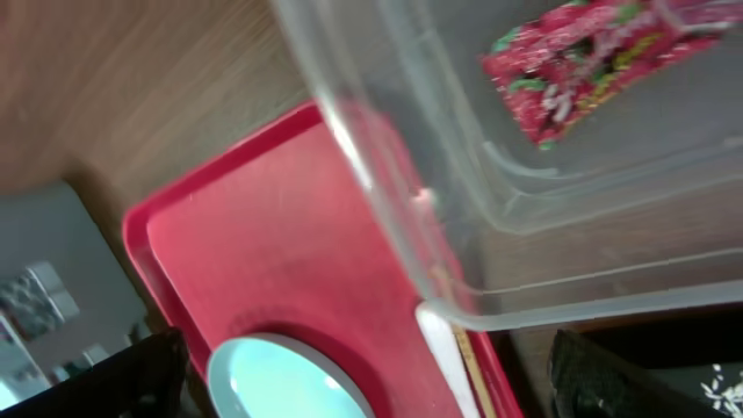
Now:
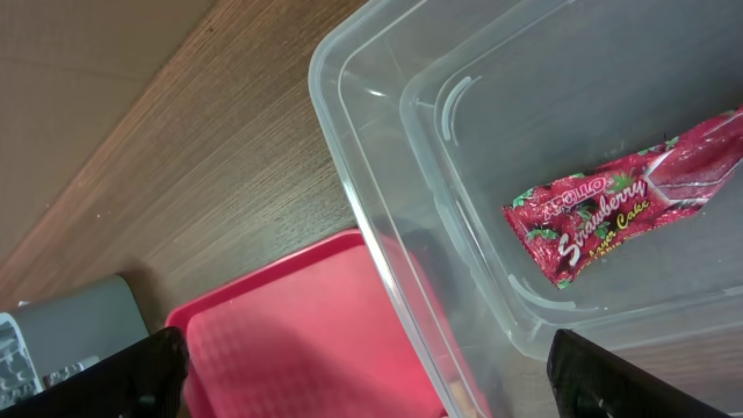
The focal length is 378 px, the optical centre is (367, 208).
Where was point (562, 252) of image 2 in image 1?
[549, 106]
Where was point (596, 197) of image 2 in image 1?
[594, 35]
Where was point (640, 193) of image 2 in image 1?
[649, 23]
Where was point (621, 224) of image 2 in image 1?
[623, 64]
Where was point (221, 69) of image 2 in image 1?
out of view
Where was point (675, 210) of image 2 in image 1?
[685, 43]
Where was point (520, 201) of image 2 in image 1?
[503, 44]
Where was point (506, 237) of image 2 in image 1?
[485, 97]
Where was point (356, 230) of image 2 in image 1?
[315, 103]
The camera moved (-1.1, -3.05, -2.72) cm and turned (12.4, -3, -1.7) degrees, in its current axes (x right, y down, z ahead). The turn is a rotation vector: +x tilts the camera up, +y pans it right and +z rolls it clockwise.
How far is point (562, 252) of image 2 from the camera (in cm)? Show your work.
Same point in image 1: (549, 106)
Lens distortion: small
Without the rotation = (549, 106) rotated by (-12.4, 3, 1.7) degrees = (569, 194)
Parallax in y = 194 - 252 = -58 px
Pixels from centre = 194 - 208 = -14 px
Depth = (focal length · move down - pixels from centre · move ahead) / parallax = (378 · (-3.05) - (-14) · (-2.72)) / (-58) = (-1152.9 - 38.08) / (-58) = -1190.98 / (-58) = 20.5 cm
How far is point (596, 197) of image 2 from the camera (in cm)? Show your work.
Same point in image 1: (594, 35)
Lens distortion: small
Without the rotation = (594, 35) rotated by (-12.4, 3, 1.7) degrees = (608, 129)
Parallax in y = 129 - 197 = -68 px
Pixels from centre = 129 - 208 = -79 px
Depth = (focal length · move down - pixels from centre · move ahead) / parallax = (378 · (-3.05) - (-79) · (-2.72)) / (-68) = (-1152.9 - 214.88) / (-68) = -1367.78 / (-68) = 20.1 cm
